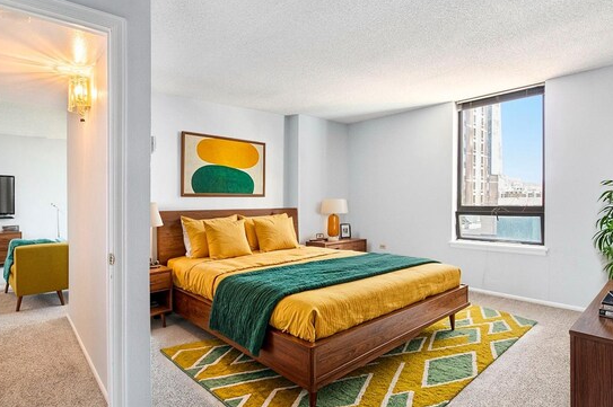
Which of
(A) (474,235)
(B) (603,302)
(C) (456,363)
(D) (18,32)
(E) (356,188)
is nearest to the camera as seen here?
(B) (603,302)

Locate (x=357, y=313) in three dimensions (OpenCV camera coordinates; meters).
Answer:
(0.34, 0.74, 2.38)

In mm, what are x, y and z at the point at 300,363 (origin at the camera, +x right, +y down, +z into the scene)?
(-33, 957, 2125)

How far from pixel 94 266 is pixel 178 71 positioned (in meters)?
2.12

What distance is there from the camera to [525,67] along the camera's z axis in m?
3.63

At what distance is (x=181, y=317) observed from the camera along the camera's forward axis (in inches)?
149

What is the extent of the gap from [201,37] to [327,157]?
3259 millimetres

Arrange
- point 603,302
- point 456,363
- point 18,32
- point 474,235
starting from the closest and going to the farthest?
point 603,302 → point 18,32 → point 456,363 → point 474,235

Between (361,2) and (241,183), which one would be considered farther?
(241,183)

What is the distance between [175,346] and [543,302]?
397cm

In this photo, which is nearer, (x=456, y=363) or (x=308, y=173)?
(x=456, y=363)

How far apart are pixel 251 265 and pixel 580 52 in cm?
357

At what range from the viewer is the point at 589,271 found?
3.75 m

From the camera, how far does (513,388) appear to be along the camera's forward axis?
233cm

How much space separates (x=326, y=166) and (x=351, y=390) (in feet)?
13.2

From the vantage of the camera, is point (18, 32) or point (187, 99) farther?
point (187, 99)

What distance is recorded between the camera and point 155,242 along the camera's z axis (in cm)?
411

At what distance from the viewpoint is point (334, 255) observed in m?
4.03

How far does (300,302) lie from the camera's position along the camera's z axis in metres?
2.25

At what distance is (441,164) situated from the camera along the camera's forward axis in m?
4.97

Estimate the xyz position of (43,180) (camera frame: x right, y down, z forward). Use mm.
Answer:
(-5159, -436, 7181)

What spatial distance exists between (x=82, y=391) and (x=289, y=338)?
1.42 metres

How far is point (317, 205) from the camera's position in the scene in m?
5.77
